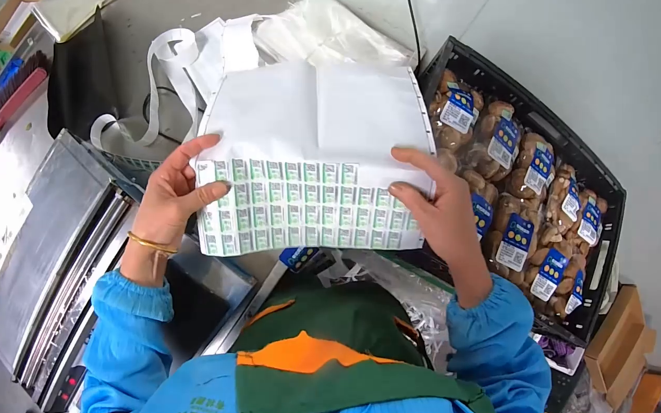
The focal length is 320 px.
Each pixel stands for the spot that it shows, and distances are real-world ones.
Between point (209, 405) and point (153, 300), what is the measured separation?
0.167 m

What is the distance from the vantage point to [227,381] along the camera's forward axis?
0.213 metres

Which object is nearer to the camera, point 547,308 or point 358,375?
point 358,375

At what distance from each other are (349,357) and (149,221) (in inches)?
9.32

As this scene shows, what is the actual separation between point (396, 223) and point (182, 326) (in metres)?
0.371

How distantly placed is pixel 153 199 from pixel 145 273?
8.6 centimetres

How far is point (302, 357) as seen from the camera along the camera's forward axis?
0.784 ft

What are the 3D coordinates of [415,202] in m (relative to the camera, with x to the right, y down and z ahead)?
(0.089, -0.004, 0.328)

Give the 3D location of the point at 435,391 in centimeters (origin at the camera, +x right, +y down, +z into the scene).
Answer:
(8.8, 14.7, 21.7)

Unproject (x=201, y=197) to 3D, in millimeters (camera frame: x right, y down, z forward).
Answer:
(-135, -10, 319)

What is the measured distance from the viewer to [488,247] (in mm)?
569

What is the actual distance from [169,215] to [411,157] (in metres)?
0.259

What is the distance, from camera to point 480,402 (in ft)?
0.701

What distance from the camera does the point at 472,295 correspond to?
324 mm

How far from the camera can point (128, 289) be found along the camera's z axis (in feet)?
0.941

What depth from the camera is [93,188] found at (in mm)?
401

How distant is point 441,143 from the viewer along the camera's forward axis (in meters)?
0.551

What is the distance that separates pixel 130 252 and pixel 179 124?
39.1 cm

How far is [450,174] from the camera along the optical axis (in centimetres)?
31.3
